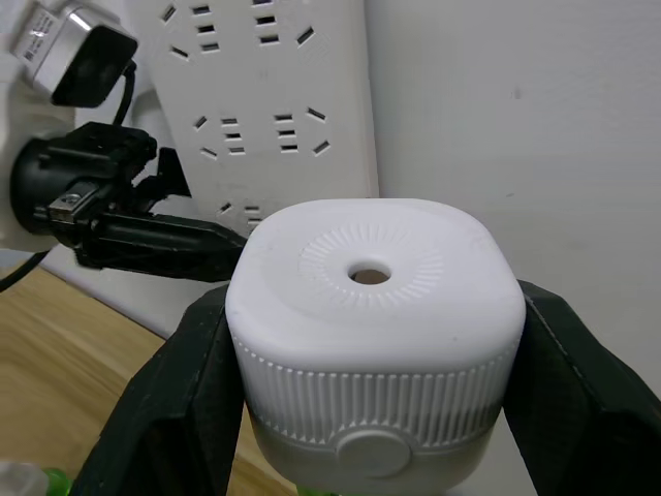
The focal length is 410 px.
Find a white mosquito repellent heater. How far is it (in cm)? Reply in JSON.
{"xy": [377, 310], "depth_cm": 7.0}
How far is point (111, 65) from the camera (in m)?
0.170
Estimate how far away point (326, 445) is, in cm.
7.1
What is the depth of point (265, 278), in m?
0.078
